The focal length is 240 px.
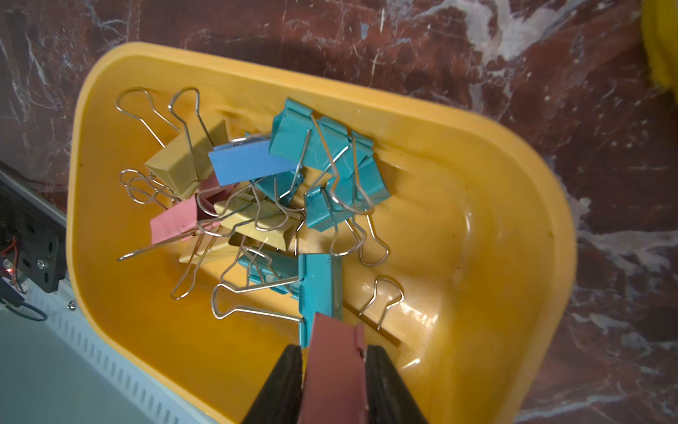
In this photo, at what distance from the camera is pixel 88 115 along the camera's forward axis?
0.137 m

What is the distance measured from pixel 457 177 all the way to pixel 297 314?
138 millimetres

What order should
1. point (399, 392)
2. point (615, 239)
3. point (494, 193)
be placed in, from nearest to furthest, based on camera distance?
point (399, 392) < point (494, 193) < point (615, 239)

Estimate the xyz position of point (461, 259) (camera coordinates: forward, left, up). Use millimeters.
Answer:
(146, -72, -26)

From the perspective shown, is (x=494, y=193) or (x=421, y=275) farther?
(x=421, y=275)

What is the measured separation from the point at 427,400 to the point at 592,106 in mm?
167

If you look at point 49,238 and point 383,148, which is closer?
point 383,148

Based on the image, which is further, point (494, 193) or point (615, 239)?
point (615, 239)

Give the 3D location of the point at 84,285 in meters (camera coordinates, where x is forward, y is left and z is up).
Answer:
(0.152, 0.164, -0.044)

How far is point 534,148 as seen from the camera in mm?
135

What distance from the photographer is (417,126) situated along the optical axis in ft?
0.312

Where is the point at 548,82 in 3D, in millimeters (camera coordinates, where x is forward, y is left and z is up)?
(131, -109, 62)

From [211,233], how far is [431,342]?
0.156m

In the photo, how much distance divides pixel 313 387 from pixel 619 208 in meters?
0.168

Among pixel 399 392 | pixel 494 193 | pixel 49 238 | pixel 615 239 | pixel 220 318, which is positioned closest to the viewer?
pixel 399 392

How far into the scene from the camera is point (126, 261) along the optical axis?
0.561 ft

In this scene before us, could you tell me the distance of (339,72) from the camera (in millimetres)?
159

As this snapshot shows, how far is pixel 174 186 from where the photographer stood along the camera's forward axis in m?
0.146

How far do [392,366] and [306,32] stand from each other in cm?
18.2

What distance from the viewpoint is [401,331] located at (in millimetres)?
160

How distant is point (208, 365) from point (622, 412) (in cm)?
23.5

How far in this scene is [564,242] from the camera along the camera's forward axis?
0.080m

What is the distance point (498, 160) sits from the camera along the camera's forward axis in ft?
0.286
